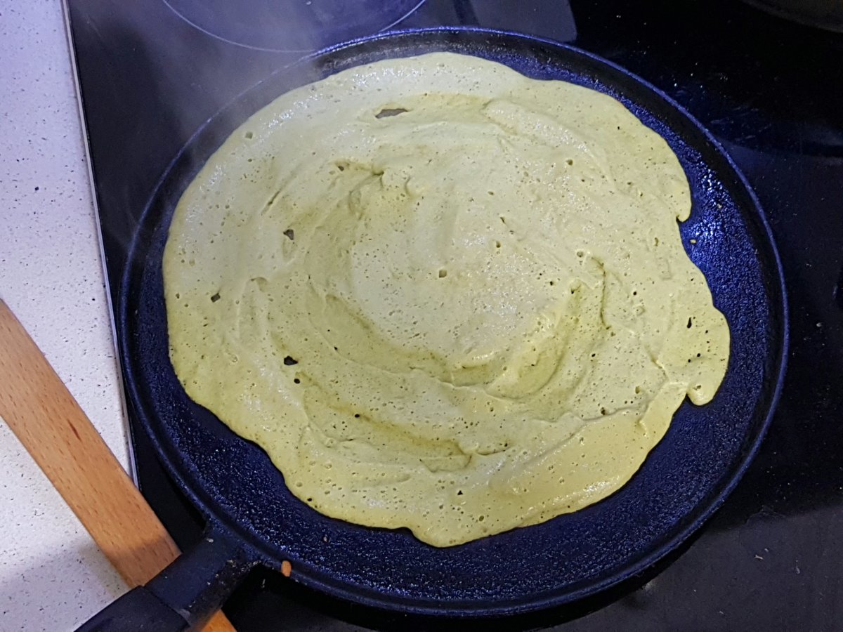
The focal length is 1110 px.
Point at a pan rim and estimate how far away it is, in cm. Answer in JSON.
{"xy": [456, 608], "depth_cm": 39.4}
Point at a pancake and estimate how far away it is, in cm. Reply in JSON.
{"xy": [442, 293], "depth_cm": 44.8}
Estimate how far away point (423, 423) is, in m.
0.423
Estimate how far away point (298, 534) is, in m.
0.411
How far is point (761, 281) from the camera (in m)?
0.453
